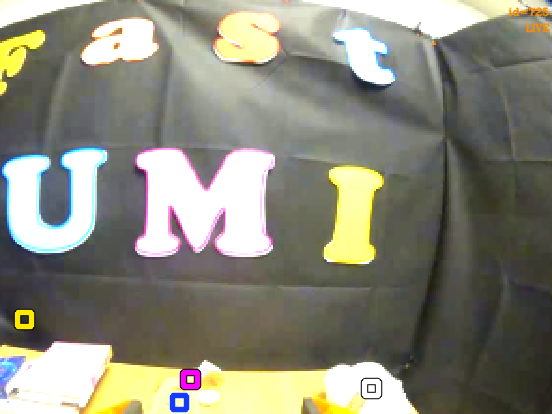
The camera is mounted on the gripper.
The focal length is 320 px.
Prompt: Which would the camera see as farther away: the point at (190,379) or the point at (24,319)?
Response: The point at (24,319).

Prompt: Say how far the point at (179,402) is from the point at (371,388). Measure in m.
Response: Approximately 0.353 m.

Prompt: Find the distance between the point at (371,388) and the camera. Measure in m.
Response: Approximately 0.460 m.

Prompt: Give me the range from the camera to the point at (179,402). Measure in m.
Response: Approximately 0.461 m.

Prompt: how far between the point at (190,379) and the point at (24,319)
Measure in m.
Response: Approximately 0.646 m.

